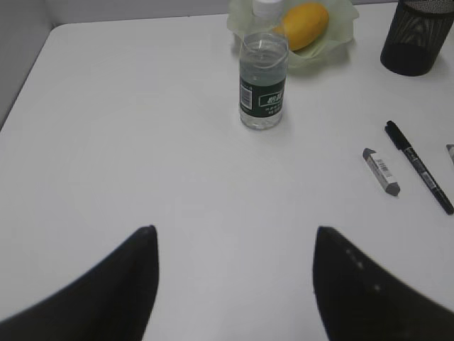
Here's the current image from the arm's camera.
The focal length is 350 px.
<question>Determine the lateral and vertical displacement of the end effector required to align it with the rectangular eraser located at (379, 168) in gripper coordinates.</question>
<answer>Right by 17.3 cm; down by 8.3 cm.</answer>
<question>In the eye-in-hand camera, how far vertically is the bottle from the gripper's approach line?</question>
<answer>Up by 4.4 cm.</answer>
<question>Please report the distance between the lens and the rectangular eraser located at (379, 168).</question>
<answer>40.9 cm.</answer>
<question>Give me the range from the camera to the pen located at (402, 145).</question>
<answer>44.0 cm.</answer>
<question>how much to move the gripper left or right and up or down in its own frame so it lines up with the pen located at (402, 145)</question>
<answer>Right by 21.5 cm; down by 6.7 cm.</answer>
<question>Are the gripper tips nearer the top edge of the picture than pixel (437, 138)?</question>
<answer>No.</answer>
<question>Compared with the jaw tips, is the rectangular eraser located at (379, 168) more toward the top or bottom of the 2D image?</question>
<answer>Top.</answer>
